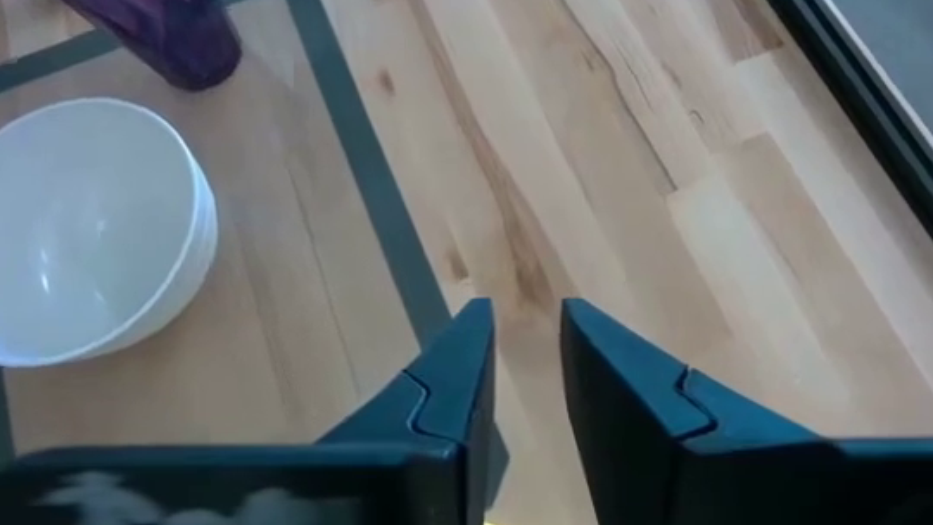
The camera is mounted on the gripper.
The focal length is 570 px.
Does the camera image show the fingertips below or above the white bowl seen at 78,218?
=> In the camera image, the fingertips are below the white bowl seen at 78,218.
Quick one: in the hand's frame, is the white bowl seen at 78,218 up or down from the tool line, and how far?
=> Go 5.7 cm down.
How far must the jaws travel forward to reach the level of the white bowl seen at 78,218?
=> The white bowl seen at 78,218 is 23.1 cm ahead.
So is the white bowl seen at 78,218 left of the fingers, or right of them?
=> That's left.
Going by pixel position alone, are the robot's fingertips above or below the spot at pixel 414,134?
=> The robot's fingertips appear below the spot at pixel 414,134 in the image.
